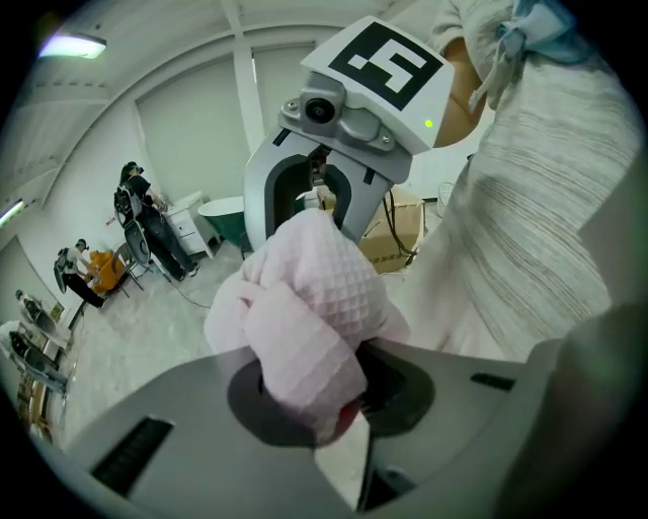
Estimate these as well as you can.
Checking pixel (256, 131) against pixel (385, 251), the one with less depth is pixel (385, 251).
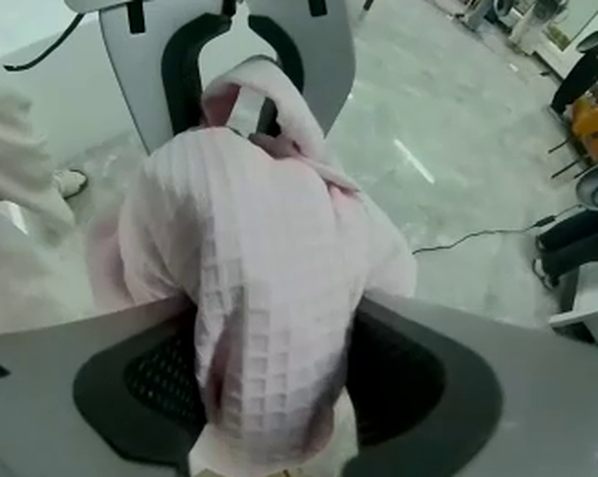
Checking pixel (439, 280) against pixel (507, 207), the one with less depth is pixel (439, 280).
